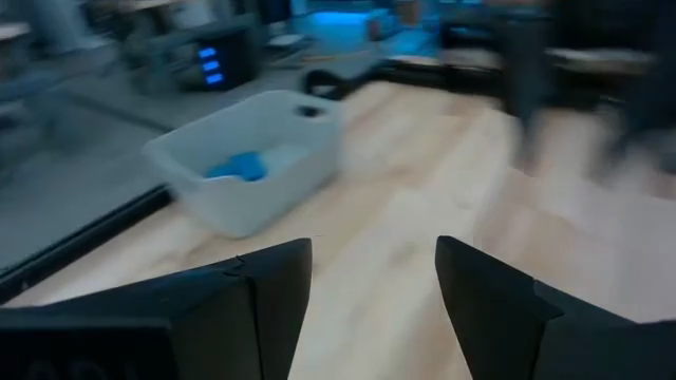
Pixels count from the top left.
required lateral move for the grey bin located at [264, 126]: left
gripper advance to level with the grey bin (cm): 38
